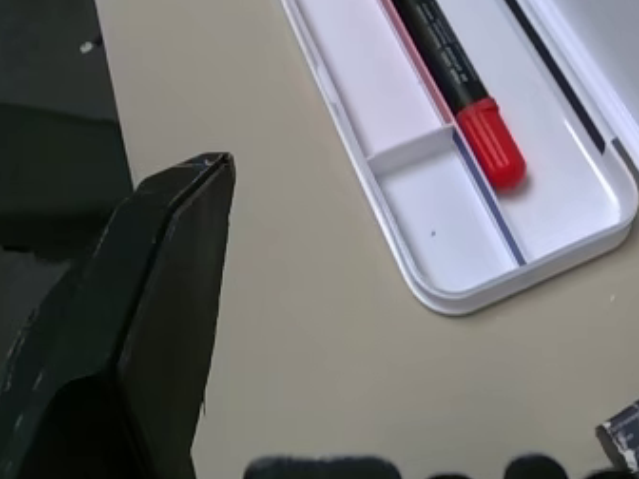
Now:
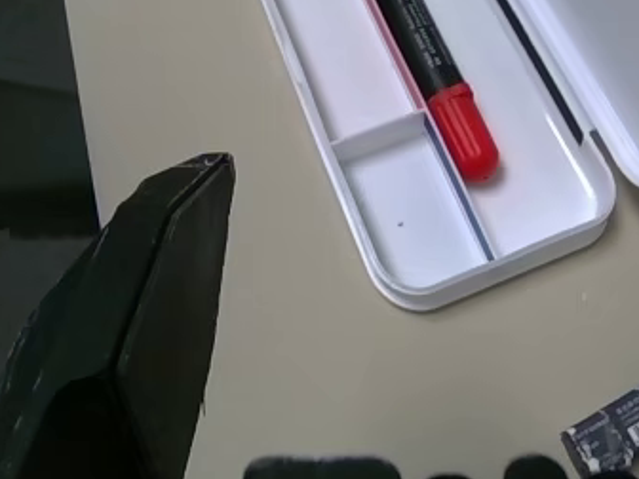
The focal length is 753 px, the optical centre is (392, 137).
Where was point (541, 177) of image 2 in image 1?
[566, 185]
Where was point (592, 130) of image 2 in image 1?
[614, 139]
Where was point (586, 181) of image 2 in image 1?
[610, 188]
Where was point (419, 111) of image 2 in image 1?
[448, 125]
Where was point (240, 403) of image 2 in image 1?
[287, 407]
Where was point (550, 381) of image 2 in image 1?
[583, 378]
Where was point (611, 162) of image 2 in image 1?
[633, 169]
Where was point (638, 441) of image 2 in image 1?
out of view
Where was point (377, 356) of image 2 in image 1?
[417, 359]
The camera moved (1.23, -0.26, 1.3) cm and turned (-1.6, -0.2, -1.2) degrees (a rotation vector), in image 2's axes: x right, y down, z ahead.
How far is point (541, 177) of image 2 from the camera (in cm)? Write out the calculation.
Same point in image 1: (566, 185)
Lens distortion: small
With the camera's turn undone = (566, 185) rotated by (1.6, 0.2, 1.2) degrees = (568, 168)
Parallax in x = 568 - 541 = 27 px
Pixels from centre = 568 - 392 = 176 px
Depth = (focal length * move right - pixels from centre * move ahead) / parallax = (753 * 1.23 - 176 * 1.3) / 27 = (926.19 - 228.8) / 27 = 697.39 / 27 = 25.8 cm
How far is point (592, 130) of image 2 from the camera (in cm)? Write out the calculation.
Same point in image 1: (614, 139)
Lens distortion: small
With the camera's turn undone = (614, 139) rotated by (1.6, 0.2, 1.2) degrees = (617, 123)
Parallax in x = 617 - 592 = 25 px
Pixels from centre = 617 - 392 = 225 px
Depth = (focal length * move right - pixels from centre * move ahead) / parallax = (753 * 1.23 - 225 * 1.3) / 25 = (926.19 - 292.5) / 25 = 633.69 / 25 = 25.3 cm
